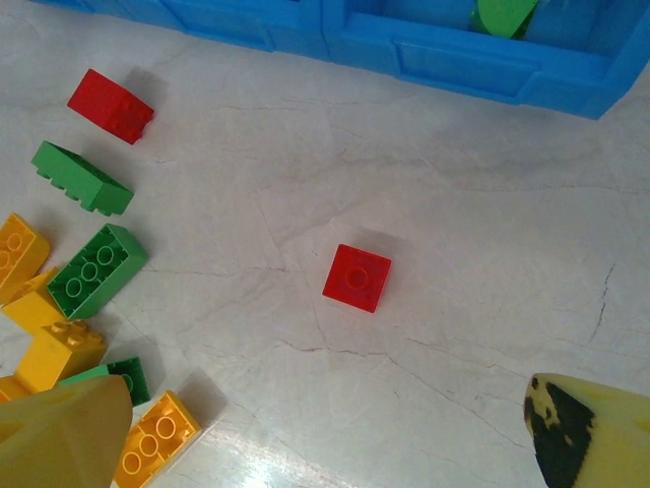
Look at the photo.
Viewing this photo on a small screen that starts at the top and scrolls down, which of the green lego near (88,185) or the small red square brick near (358,277) comes into view last?
The small red square brick.
Suppose the green lego near (88,185) stays put and the small red square brick near (358,277) gets nudged away from it. Seen from the camera, does the small red square brick near (358,277) slide left or right?
Right.
If I exchange the positions of the small red square brick near (358,277) and the green lego near (88,185), which way does the small red square brick near (358,277) travel in this photo, left or right?
Left.
Which side of centre would the blue bin near (581,55) appear on in a copy of this photo wrongly mirrored left-to-right once, right or left?
Left.
